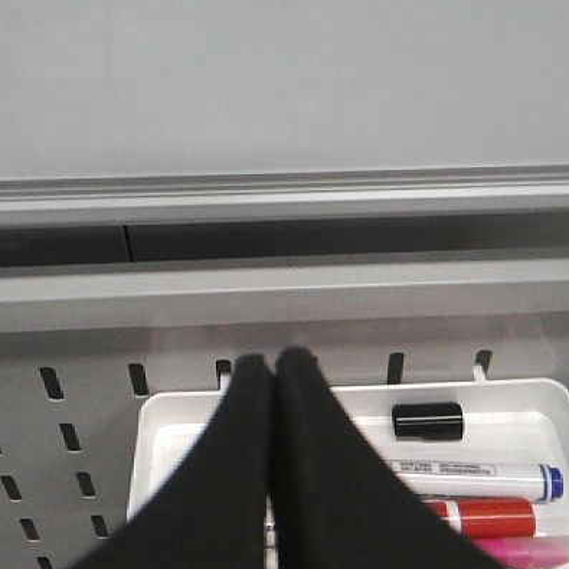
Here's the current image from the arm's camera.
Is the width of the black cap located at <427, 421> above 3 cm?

No

